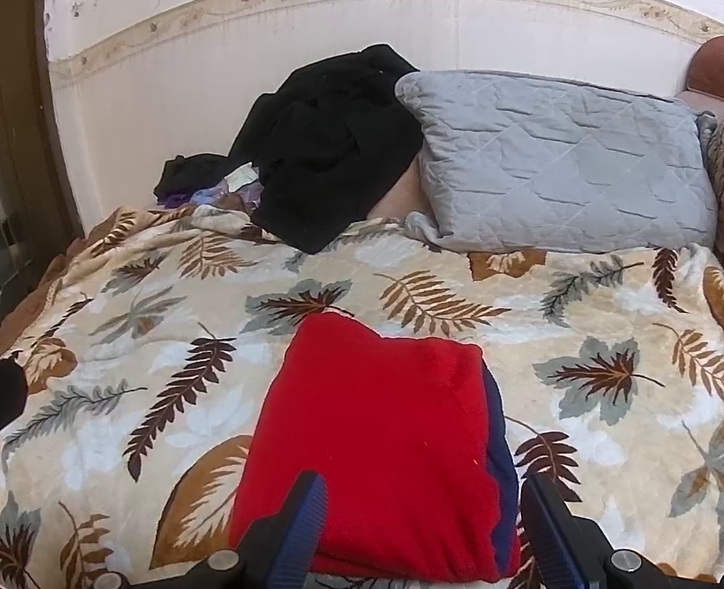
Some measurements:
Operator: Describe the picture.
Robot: A folded red cloth with a dark blue part lies on a leaf-patterned blanket between two gripper jaws, with a grey quilted item and black clothes against the wall behind.
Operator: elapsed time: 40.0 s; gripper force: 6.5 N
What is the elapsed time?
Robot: The elapsed time is 40.0 s.
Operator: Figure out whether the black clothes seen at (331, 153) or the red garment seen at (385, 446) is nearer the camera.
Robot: The red garment.
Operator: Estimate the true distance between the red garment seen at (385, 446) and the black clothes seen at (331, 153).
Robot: 589 millimeters.
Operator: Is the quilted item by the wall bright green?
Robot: No, it's grey.
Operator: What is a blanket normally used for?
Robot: It is used to keep a person warm, especially in bed.
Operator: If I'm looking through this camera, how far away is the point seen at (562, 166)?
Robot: 610 millimeters.
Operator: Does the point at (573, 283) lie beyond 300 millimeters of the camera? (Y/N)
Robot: Y.
